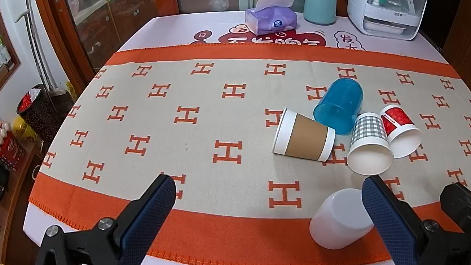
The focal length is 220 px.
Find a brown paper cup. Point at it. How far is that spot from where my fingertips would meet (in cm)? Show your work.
Where the fingertips would meet: at (265, 172), depth ≈ 13.1 cm
Brown paper cup: at (300, 137), depth ≈ 30.4 cm
Ahead = object depth − fingertip depth = 30.4 − 13.1 = 17.3 cm
Right of the fingertips ≈ 4.8 cm
Down from the fingertips ≈ -0.3 cm
Straight-line distance = √(ahead² + right² + down²) = √(17.3² + 4.8² + (-0.3)²) = 18.0 cm
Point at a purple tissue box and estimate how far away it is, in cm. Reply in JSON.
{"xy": [270, 20], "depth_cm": 59.4}
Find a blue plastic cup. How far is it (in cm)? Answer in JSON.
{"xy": [336, 111], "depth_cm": 34.3}
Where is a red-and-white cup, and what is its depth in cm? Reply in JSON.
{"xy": [394, 118], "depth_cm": 32.8}
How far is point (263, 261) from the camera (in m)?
0.23
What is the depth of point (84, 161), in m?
0.32
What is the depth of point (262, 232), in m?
0.26
